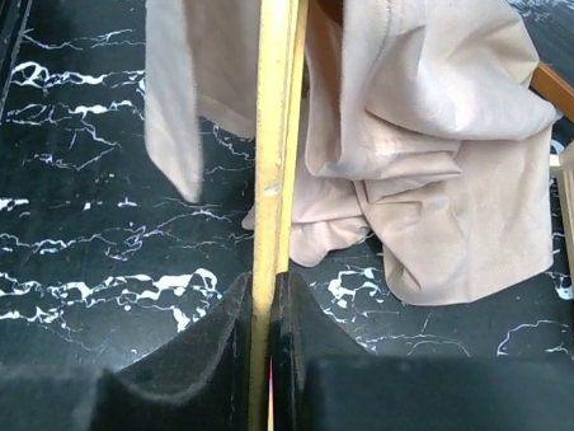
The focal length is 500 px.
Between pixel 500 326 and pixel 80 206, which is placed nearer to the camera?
pixel 500 326

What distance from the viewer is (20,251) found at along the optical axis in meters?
0.422

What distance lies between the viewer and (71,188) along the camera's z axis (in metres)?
0.442

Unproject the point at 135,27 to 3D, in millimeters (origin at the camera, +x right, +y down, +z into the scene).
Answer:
(-152, -188, 503)

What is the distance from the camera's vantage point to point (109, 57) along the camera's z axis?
0.490 metres

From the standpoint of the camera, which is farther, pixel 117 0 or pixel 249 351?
pixel 117 0

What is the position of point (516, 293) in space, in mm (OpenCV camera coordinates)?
(191, 65, 410)

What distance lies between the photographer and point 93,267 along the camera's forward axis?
417mm

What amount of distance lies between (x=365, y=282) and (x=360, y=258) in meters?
0.021

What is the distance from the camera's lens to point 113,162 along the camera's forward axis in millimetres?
451

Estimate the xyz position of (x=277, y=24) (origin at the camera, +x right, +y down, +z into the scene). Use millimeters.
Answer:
(-2, -45, 119)

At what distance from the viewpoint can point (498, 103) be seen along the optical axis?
366mm

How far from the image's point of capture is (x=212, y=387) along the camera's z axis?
7.2 centimetres

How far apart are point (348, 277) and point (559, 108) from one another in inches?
10.05

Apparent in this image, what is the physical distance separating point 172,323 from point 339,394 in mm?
384

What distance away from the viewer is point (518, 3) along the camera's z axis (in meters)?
0.516

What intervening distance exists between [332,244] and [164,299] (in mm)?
144

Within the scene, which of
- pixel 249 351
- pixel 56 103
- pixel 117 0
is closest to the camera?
pixel 249 351

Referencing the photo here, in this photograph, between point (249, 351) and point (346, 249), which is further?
point (346, 249)

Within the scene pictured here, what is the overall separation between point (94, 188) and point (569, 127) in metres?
0.441

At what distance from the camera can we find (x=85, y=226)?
0.429 metres

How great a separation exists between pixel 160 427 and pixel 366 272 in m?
0.379

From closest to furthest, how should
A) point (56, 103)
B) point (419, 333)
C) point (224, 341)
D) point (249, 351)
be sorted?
point (224, 341)
point (249, 351)
point (419, 333)
point (56, 103)
